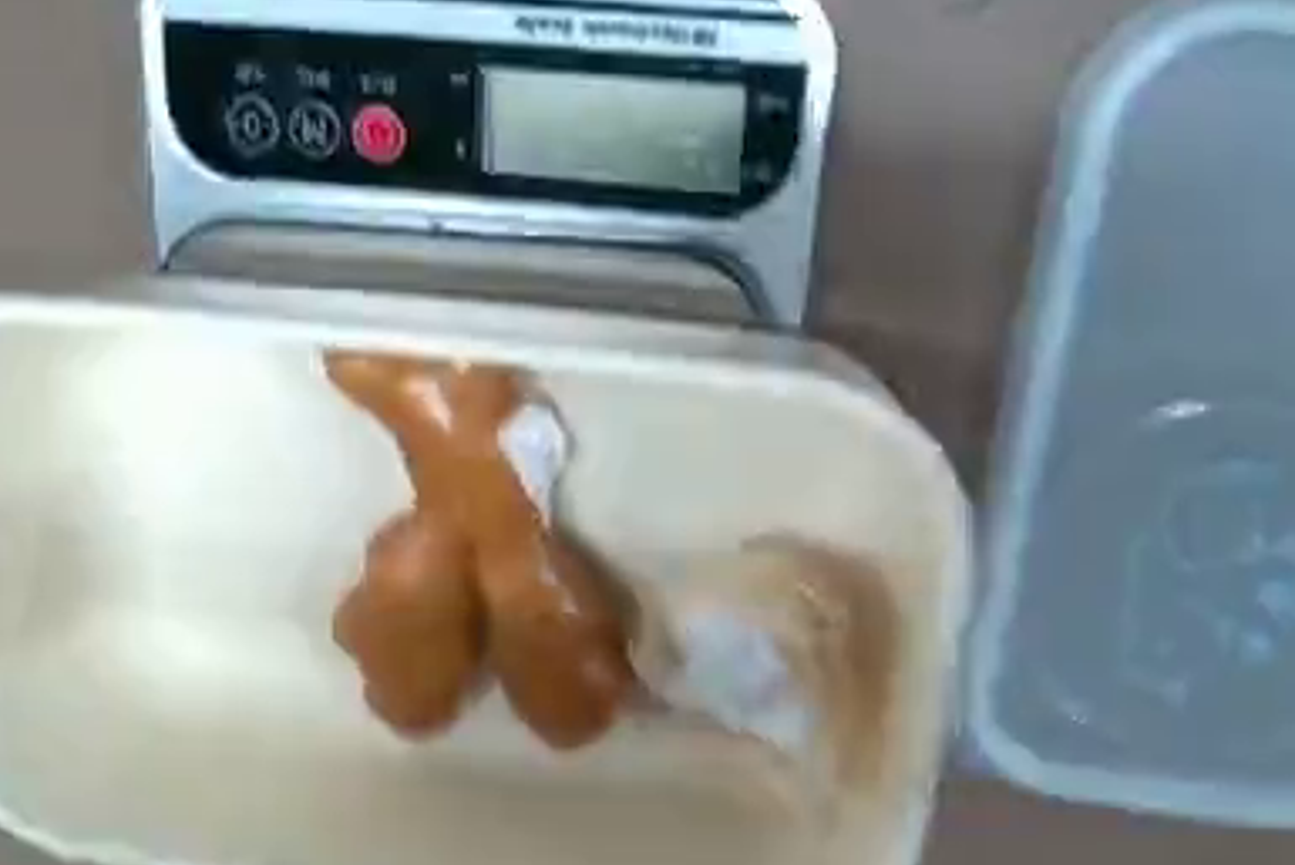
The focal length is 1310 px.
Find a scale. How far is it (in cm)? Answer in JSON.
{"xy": [388, 116], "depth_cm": 27.9}
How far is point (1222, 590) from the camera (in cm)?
30.8
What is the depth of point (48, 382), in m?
0.270
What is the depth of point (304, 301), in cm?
24.1
